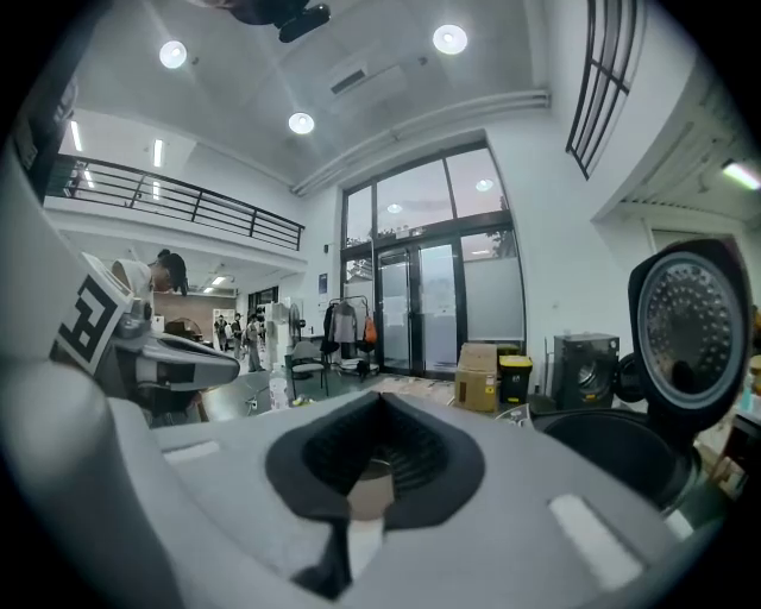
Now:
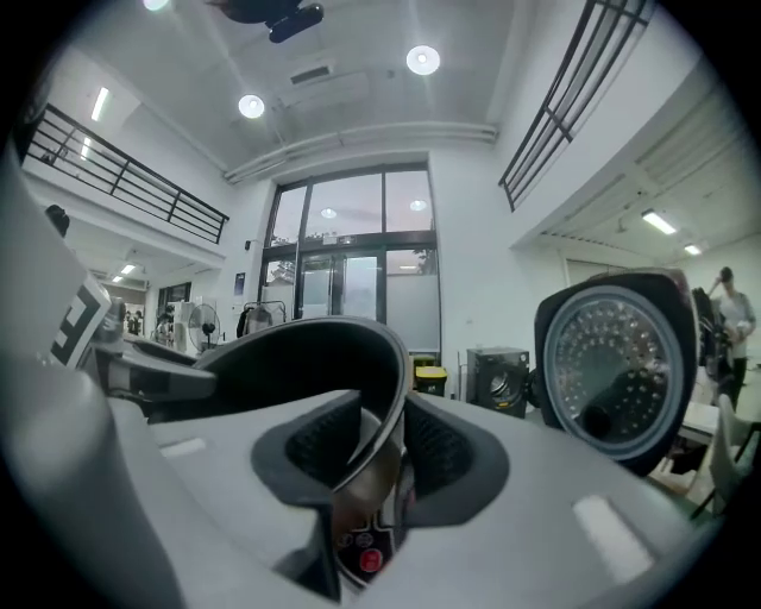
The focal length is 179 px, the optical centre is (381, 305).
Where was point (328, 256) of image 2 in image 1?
[403, 249]
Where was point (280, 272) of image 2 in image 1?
[355, 270]
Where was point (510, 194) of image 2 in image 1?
[580, 160]
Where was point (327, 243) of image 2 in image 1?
[400, 237]
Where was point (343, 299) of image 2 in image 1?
[421, 289]
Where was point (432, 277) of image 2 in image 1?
[511, 260]
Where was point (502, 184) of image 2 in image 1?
[569, 151]
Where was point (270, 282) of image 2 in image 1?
[349, 280]
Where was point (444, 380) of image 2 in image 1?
[529, 369]
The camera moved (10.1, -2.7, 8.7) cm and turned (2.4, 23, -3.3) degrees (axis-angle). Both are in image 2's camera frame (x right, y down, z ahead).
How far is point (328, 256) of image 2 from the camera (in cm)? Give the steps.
Match in image 1: (403, 249)
Lens distortion: small
Without the rotation = (403, 249) rotated by (-2.4, -23, 3.3) degrees = (333, 255)
Disparity in x = 333 - 328 = 5 px, too small to triangulate
Depth by eye: about 314.9 cm
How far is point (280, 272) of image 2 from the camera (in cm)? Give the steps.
Match in image 1: (355, 270)
Lens distortion: too large to triangulate
Depth by eye: about 326.5 cm
